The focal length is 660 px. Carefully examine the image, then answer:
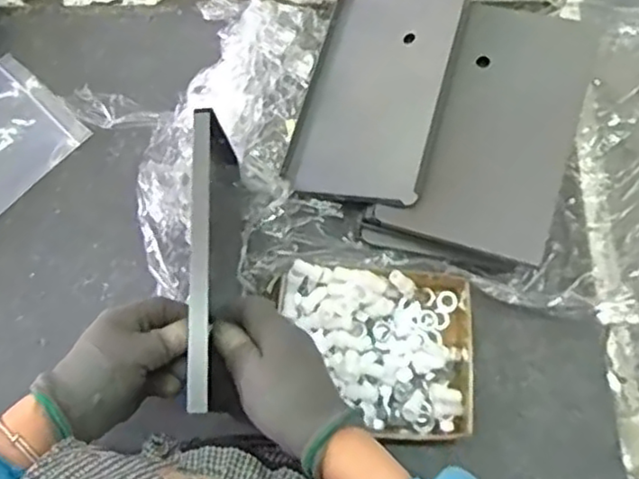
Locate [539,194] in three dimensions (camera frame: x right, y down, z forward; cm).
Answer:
(19.5, -4.3, 61.7)

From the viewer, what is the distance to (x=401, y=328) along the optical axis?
62.1 cm

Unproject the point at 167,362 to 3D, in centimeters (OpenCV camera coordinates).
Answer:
(-12.3, 9.7, 52.7)

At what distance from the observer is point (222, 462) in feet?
1.671

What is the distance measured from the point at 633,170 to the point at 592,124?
0.195 feet

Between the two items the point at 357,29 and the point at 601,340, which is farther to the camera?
the point at 357,29

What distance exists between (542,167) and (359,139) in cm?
16.8

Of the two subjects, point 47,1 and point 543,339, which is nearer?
point 543,339

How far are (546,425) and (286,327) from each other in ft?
0.875

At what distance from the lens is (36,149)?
2.187ft

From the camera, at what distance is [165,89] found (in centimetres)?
72.1

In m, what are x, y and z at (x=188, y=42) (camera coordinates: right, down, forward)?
(-0.148, -0.222, 0.721)

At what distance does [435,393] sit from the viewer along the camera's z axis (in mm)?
606

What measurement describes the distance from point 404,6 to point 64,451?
20.93 inches

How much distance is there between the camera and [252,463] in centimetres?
51.4

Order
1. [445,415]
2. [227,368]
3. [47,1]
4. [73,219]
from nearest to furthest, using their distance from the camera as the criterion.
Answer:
[227,368] → [445,415] → [73,219] → [47,1]

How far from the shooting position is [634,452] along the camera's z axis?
2.005 feet

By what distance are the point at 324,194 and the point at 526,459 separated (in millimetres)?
293

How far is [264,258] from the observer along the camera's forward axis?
65.7cm

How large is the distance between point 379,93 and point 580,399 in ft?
1.088

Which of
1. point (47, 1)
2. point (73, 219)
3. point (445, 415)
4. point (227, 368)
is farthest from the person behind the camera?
point (47, 1)

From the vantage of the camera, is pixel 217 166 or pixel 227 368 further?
pixel 217 166

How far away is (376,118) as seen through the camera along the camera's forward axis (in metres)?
0.641
